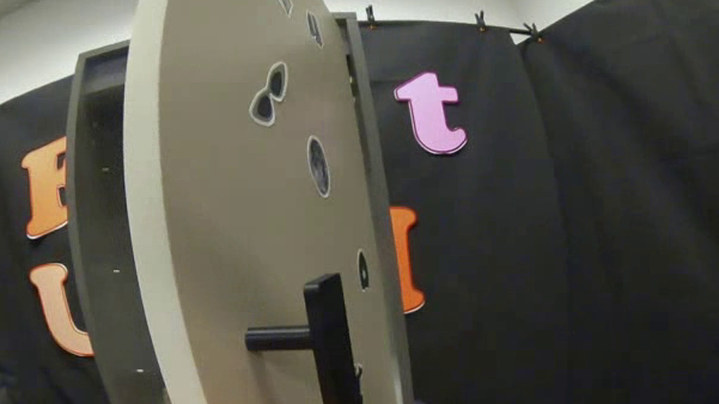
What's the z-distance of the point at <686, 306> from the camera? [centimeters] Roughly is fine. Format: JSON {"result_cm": 66}
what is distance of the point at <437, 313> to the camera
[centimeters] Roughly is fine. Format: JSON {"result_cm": 92}
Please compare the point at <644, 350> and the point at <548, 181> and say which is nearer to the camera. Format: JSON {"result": "point at <644, 350>"}
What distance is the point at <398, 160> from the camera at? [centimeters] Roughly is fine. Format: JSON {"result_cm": 97}
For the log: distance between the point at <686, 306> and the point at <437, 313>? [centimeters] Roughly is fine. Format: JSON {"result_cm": 64}
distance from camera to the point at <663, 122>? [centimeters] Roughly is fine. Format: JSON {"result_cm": 72}
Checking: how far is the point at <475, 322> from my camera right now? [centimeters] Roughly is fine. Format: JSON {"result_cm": 93}
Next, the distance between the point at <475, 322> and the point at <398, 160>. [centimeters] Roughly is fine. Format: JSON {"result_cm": 51}
